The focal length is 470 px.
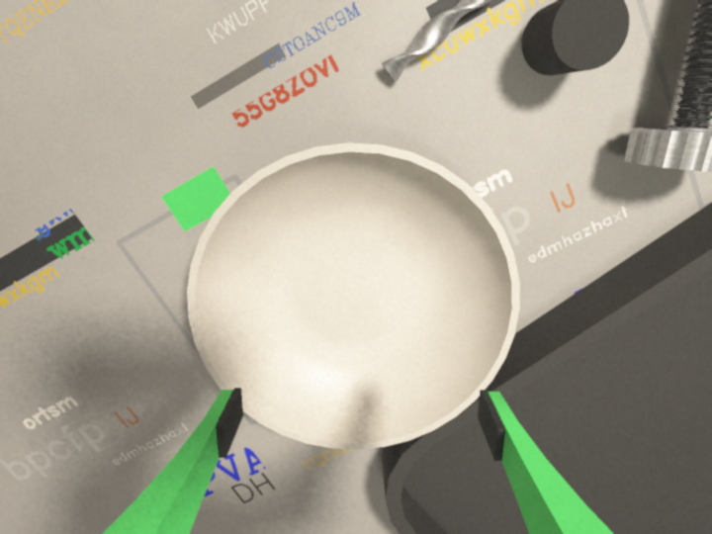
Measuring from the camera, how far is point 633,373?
22.9 cm

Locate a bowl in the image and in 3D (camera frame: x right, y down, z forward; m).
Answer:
(353,296), at (-0.001, 0.013, 0.212)

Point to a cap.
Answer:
(575, 36)

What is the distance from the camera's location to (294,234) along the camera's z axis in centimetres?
20.2

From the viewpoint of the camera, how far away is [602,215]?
206 mm

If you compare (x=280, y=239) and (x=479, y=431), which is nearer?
(x=280, y=239)

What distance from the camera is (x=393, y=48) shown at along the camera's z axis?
183 mm

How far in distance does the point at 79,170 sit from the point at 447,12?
0.524 feet

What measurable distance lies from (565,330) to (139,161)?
0.193m

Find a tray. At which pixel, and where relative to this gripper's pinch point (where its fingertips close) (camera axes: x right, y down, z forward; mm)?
[589,406], offset (115, 33, 106)

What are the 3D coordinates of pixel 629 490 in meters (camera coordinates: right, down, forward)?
(0.147, 0.120, 0.252)

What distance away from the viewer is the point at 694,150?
6.40 inches

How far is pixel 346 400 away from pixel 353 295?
5.0 centimetres

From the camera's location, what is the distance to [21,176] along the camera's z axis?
0.645 ft

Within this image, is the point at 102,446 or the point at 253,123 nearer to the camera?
the point at 253,123

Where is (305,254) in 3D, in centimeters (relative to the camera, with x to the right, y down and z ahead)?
(-2.2, -0.5, 20.5)

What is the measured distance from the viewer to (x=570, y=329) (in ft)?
0.658

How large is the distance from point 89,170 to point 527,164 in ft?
0.602

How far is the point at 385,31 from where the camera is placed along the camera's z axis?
181mm
